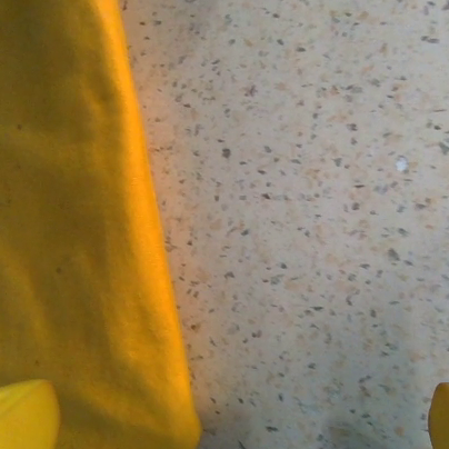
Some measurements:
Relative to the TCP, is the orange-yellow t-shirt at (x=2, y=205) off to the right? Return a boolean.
False
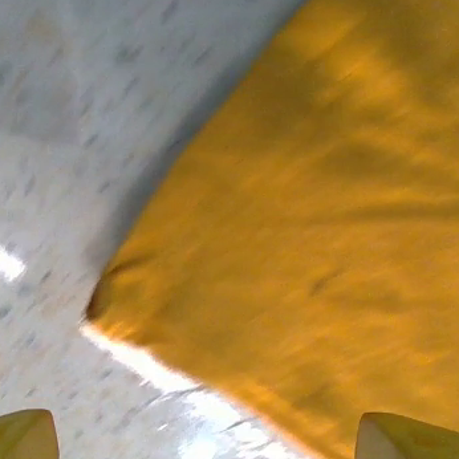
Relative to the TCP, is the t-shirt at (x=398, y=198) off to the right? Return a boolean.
True
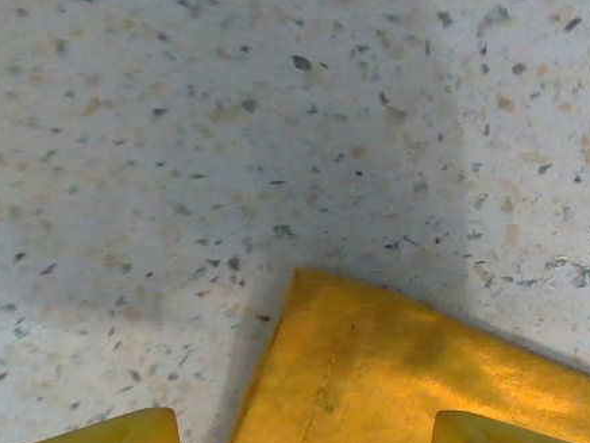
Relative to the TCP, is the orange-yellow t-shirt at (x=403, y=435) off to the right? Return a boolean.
True
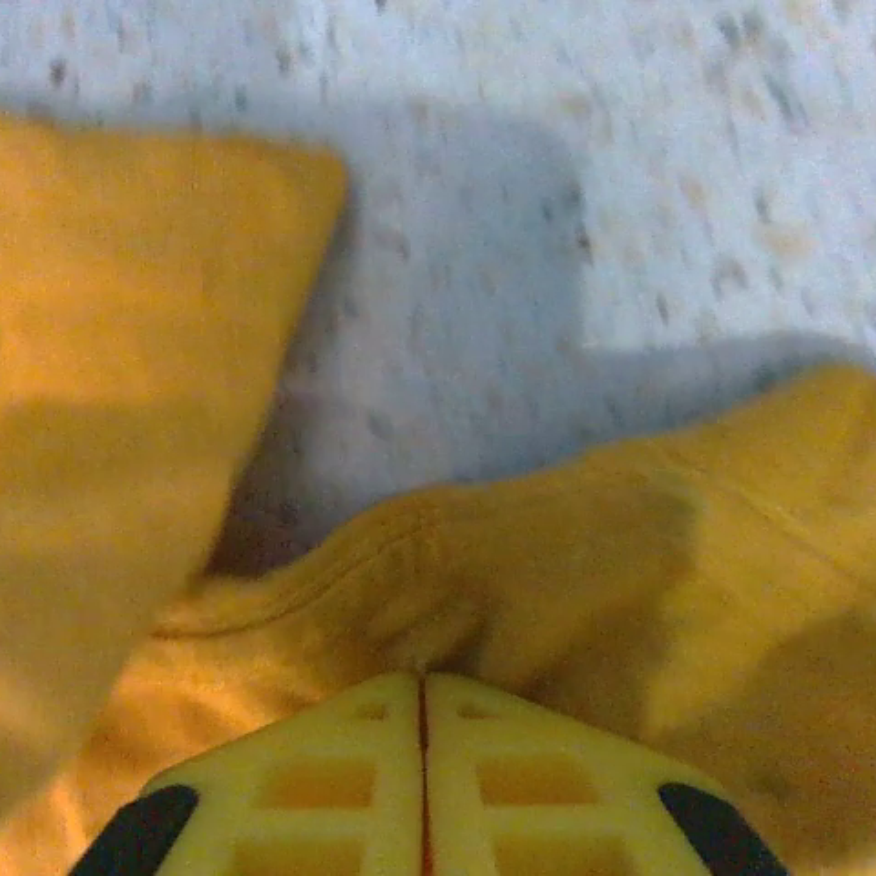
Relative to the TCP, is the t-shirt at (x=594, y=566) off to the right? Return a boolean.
True
